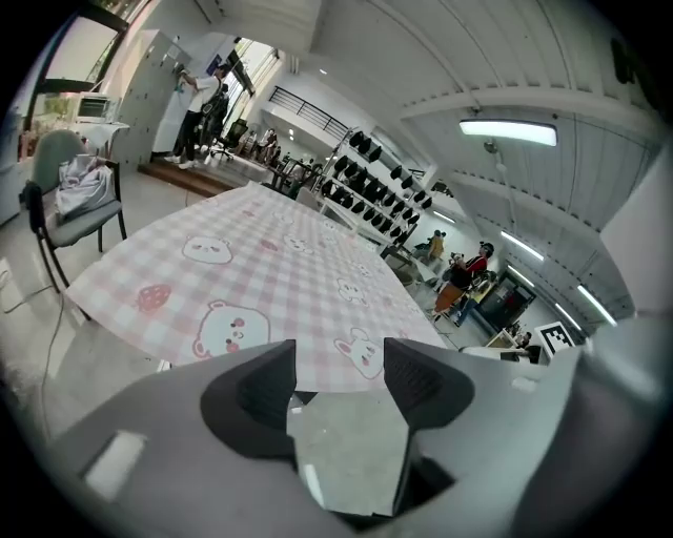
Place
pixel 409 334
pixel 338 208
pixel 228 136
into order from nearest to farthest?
pixel 409 334 → pixel 338 208 → pixel 228 136

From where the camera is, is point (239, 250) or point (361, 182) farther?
point (361, 182)

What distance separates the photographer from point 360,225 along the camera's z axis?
141.4 cm

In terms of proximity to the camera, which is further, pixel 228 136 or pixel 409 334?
pixel 228 136

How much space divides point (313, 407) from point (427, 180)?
13.534 ft

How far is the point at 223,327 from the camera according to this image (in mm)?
148

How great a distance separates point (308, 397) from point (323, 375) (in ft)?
2.416

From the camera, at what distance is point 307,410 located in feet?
2.156

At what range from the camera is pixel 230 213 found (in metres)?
0.338

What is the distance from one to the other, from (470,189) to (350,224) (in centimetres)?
377.2

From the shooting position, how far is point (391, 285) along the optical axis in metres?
0.558

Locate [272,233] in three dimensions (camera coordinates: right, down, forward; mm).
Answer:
(-167, -78, 381)

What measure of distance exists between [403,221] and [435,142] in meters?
1.826

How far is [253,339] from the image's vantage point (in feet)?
0.521

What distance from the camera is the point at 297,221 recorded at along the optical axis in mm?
555

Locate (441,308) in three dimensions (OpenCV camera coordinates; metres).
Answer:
(1.906, 0.824, 2.615)

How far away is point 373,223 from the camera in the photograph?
272.1cm
